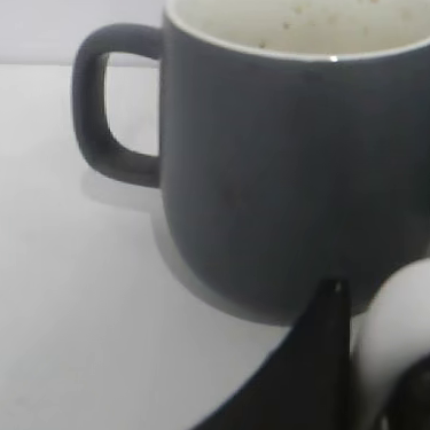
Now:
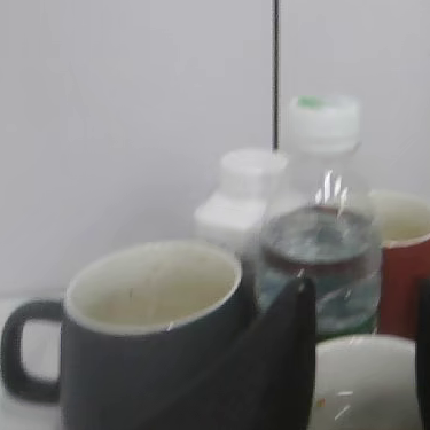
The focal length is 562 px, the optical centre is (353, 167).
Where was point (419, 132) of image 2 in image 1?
out of view
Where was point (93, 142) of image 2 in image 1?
out of view
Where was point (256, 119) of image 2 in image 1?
out of view
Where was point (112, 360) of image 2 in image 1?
[245, 109]
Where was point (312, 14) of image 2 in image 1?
out of view
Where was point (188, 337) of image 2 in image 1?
[376, 88]
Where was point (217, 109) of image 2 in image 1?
out of view
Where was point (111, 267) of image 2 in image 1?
out of view
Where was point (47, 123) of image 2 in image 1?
out of view
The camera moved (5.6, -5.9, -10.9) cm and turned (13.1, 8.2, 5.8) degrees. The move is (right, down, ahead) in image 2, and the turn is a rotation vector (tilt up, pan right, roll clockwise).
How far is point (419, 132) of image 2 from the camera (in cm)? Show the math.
Same point in image 1: out of view, so can't triangulate
Estimated depth ≈ 43.8 cm
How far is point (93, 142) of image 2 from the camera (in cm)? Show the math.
Same point in image 1: out of view, so can't triangulate
Estimated depth ≈ 37.5 cm
